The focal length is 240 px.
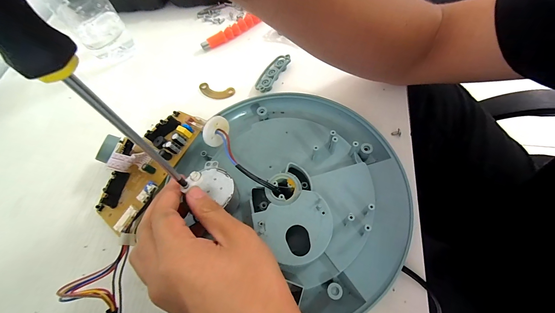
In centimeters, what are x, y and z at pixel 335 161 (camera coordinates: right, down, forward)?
(6.2, 0.5, 25.8)

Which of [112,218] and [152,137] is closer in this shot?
[112,218]

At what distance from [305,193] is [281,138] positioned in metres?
0.073

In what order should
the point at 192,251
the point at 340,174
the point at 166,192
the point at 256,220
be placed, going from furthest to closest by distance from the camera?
the point at 340,174, the point at 256,220, the point at 166,192, the point at 192,251

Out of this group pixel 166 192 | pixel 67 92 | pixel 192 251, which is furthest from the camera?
pixel 67 92

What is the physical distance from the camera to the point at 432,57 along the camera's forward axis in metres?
0.250

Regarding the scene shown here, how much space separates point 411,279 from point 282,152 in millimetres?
171

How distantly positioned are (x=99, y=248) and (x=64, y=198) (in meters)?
0.084

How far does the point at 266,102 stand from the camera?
30.3 cm

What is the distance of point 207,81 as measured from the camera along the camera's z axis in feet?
1.258

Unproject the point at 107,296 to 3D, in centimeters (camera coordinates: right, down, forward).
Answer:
(-13.4, 11.0, 19.1)

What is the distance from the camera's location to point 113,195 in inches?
10.27

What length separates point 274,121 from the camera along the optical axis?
0.284 m

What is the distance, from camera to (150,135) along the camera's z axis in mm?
285

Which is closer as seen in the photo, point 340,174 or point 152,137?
point 340,174

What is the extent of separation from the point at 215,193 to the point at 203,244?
0.064 metres

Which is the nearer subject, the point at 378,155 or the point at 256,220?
the point at 256,220

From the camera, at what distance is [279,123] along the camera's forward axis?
28.3 cm

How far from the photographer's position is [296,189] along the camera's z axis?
238 millimetres

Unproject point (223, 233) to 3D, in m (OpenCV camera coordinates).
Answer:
(-0.040, 0.057, 0.180)

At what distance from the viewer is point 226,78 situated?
383 millimetres

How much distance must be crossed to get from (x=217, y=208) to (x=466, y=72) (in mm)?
280

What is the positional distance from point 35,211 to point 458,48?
19.10 inches
